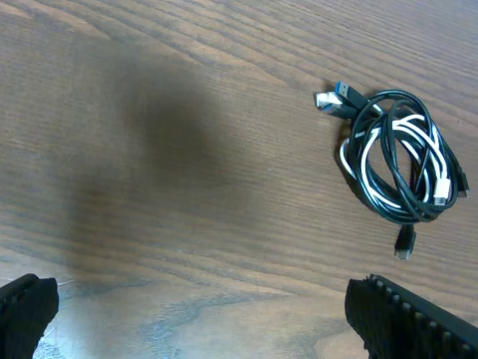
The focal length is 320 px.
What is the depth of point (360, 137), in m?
0.286
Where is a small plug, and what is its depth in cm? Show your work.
Position in the image: (404, 244)
Edge pixels: (400, 259), (411, 225)
Apparent size = √((411 - 400)² + (259 - 225)²) = 36 px
Real size ≈ 3.2 cm
Depth = focal length · real size / apparent size = 320 · 3.2 / 36 = 28.4 cm
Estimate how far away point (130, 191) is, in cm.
23.9
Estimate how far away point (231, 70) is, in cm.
28.8
